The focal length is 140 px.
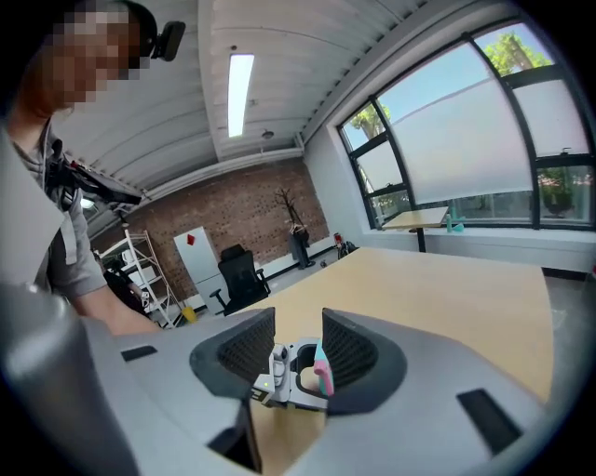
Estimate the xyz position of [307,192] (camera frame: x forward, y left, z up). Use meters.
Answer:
(3.295, -0.243, 1.155)

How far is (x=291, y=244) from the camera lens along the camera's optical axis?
3.032m

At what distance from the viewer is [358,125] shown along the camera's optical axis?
77.77 inches

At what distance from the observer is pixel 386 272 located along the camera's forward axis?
586mm

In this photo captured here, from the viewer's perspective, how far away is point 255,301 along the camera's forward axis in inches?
55.31

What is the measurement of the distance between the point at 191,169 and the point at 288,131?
2166 mm

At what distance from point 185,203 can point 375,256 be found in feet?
10.604

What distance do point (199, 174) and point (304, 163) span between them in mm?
2346

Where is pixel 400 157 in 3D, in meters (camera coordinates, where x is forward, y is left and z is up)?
(1.624, -1.521, 1.227)

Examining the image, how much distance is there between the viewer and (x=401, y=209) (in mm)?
2023

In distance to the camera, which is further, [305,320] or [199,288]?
[199,288]

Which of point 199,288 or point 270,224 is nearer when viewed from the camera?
point 199,288

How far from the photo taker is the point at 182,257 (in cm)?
187.3

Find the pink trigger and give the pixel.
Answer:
(324,367)

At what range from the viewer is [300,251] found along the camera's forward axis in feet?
9.657

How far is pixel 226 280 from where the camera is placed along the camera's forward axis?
5.644 ft

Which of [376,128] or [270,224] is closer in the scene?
[376,128]

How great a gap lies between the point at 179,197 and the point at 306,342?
332.0 cm
